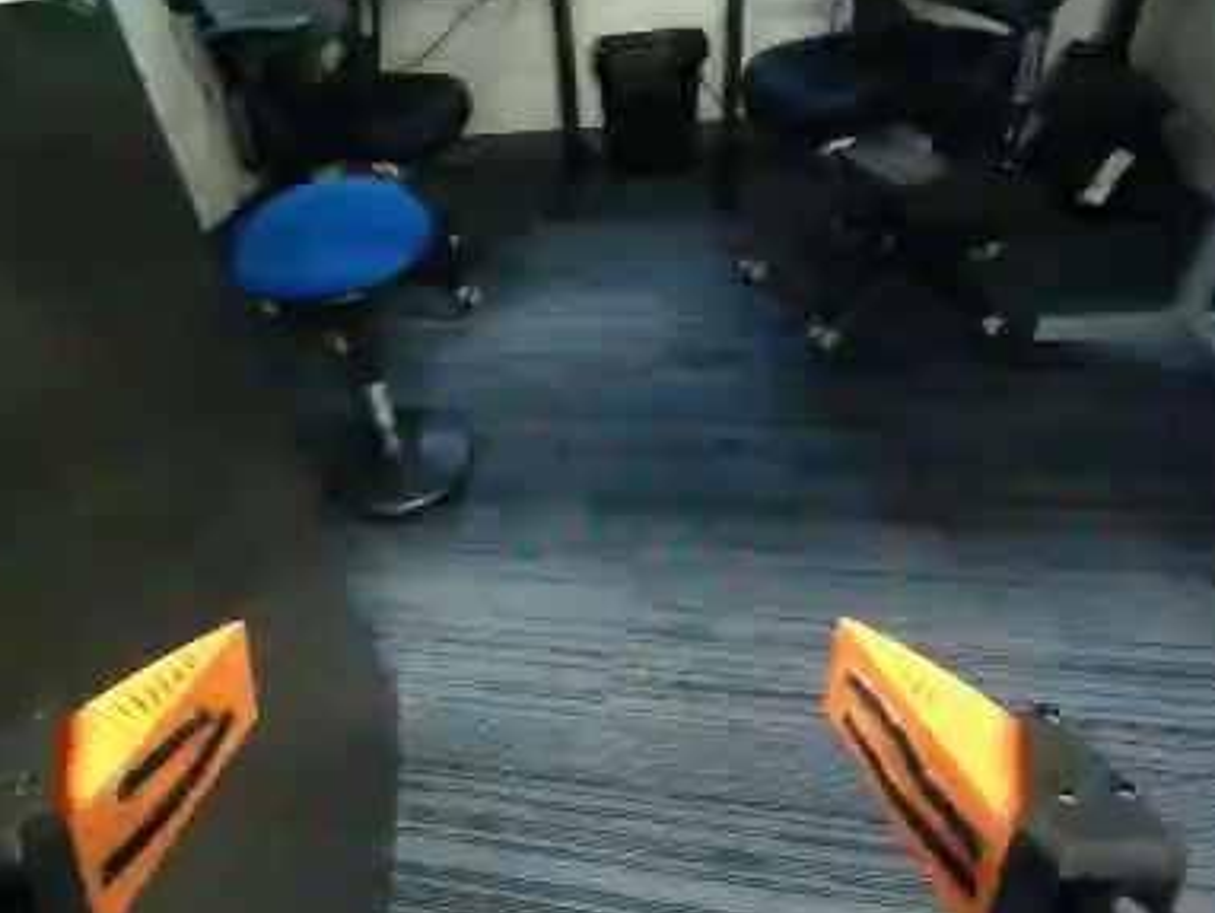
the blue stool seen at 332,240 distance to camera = 117 centimetres
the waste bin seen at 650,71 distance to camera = 247 centimetres
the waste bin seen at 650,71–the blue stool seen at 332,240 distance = 175 centimetres
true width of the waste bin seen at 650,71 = 32 centimetres
